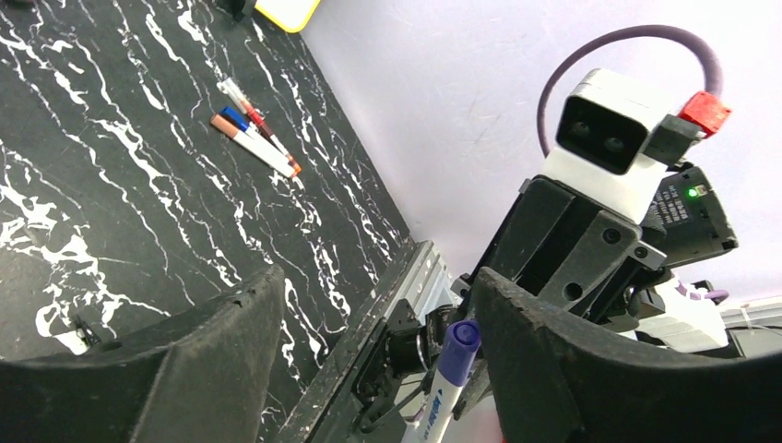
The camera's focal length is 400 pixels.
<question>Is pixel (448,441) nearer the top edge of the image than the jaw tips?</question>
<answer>no</answer>
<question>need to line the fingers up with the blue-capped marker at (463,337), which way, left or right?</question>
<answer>right</answer>
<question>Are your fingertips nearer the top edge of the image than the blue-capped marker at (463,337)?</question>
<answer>yes</answer>
